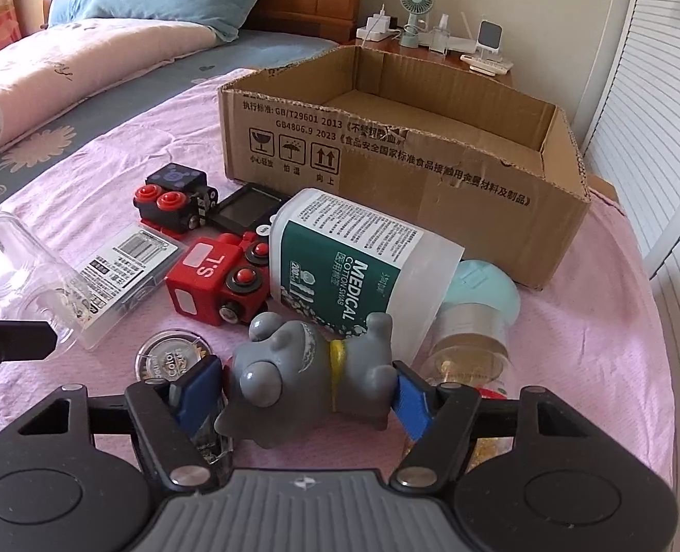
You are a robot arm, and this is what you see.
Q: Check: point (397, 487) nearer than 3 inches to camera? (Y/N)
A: Y
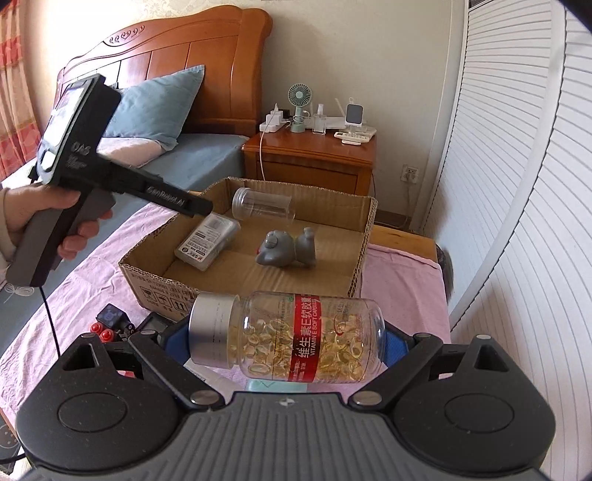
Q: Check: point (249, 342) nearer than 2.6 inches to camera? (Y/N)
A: N
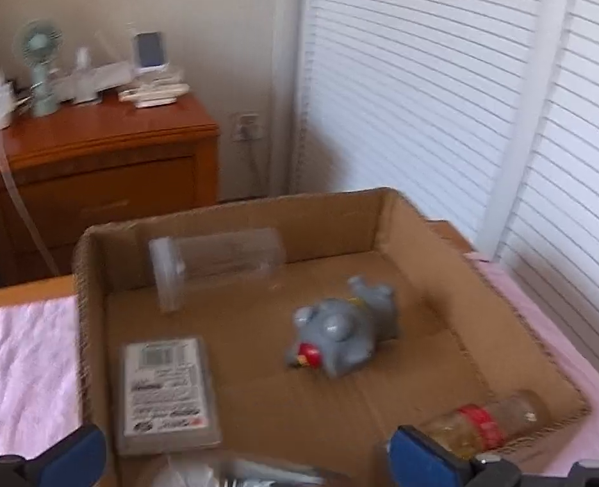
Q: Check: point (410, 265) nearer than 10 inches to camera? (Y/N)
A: N
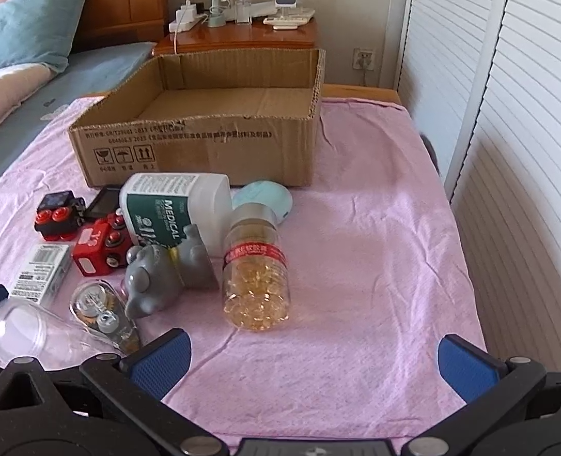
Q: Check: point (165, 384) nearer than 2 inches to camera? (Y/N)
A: N
